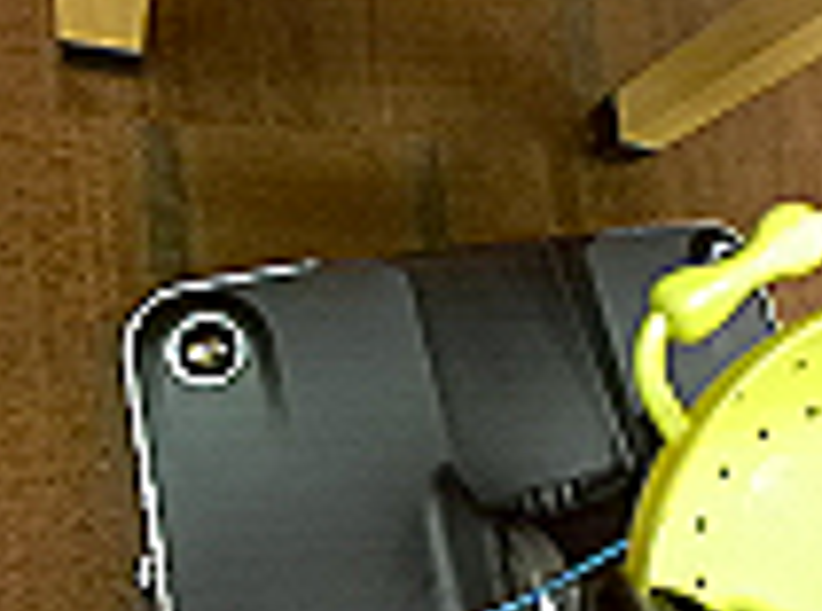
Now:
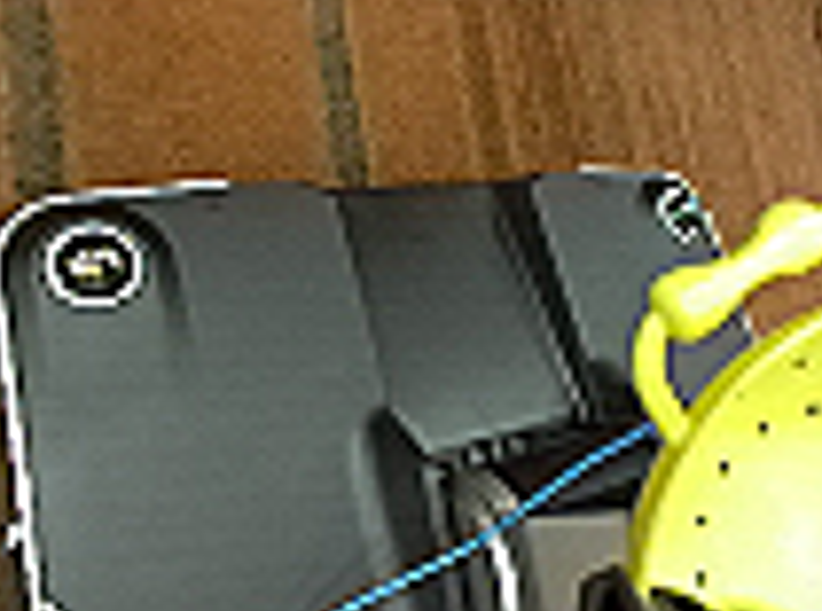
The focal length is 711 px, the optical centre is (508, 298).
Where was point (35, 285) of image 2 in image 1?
[161, 372]
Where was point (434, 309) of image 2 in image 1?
[494, 368]
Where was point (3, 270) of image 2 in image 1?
[136, 354]
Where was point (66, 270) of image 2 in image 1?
[186, 355]
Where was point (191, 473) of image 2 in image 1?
[288, 528]
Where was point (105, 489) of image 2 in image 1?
[220, 542]
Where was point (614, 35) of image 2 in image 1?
hidden
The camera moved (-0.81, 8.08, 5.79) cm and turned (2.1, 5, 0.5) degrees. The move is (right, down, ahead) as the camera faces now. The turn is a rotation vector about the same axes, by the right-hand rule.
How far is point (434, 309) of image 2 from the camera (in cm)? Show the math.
Match in image 1: (494, 368)
Lens distortion: small
Without the rotation = (494, 368) rotated by (-2.1, -5, -0.5) degrees = (432, 395)
Disparity in y = 395 - 309 = 86 px
Pixels from centre = 395 - 298 = 97 px
Depth = (focal length × move down - pixels from centre × move ahead) / disparity = (711 × 8.08 - 97 × 5.79) / 86 = (5744.88 - 561.63) / 86 = 5183.25 / 86 = 60.3 cm
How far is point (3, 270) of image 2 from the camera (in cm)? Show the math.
Match in image 1: (136, 354)
Lens distortion: small
Without the rotation = (136, 354) rotated by (-2.1, -5, -0.5) degrees = (52, 388)
Disparity in y = 388 - 270 = 118 px
Pixels from centre = 388 - 298 = 90 px
Depth = (focal length × move down - pixels from centre × move ahead) / disparity = (711 × 8.08 - 90 × 5.79) / 118 = (5744.88 - 521.1) / 118 = 5223.78 / 118 = 44.3 cm
